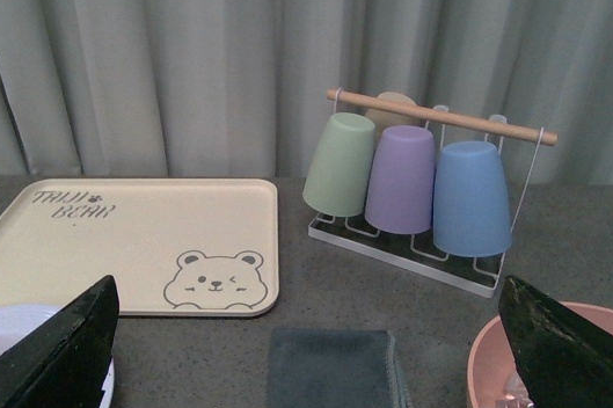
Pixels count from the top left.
In the tool frame, the grey cloth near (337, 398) is offset from the fingertips by 0.056 m to the right, 0.287 m down and 0.174 m forward.
